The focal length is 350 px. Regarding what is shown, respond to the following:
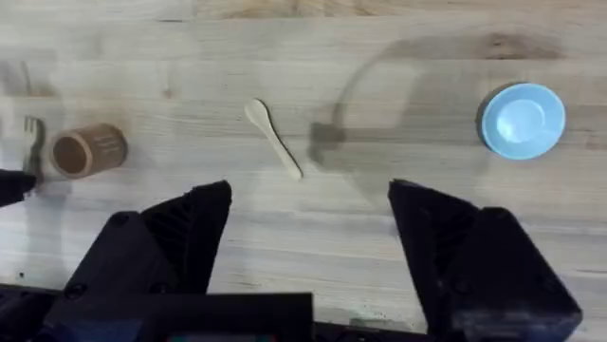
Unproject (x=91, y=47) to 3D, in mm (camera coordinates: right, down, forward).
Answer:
(-270, -149, 433)

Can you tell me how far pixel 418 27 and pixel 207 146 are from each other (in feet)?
0.925

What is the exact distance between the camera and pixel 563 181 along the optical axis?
379 mm

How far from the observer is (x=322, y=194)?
42.5cm

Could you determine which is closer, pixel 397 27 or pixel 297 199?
pixel 397 27

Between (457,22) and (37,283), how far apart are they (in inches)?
26.68

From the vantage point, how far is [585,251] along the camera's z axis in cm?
39.0

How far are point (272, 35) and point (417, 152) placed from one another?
0.212 m

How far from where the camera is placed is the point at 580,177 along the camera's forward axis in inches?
14.76

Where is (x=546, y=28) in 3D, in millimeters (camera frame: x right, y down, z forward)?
(242, -139, 351)

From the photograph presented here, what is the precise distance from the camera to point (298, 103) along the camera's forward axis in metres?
0.406

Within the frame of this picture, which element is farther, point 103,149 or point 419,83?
point 103,149

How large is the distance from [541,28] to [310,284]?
390mm

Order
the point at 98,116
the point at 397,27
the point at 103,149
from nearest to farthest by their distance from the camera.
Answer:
the point at 397,27
the point at 103,149
the point at 98,116

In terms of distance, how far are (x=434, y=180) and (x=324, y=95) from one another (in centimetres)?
16.0

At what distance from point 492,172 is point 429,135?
82 millimetres

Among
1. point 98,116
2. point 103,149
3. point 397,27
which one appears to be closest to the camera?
point 397,27

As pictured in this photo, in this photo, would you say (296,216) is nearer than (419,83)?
No

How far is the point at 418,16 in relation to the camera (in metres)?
0.367

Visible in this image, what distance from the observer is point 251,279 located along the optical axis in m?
0.467

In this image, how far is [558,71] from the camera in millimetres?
357

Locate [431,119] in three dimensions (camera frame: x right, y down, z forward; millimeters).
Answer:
(138, -52, 387)

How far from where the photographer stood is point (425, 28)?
36.8cm
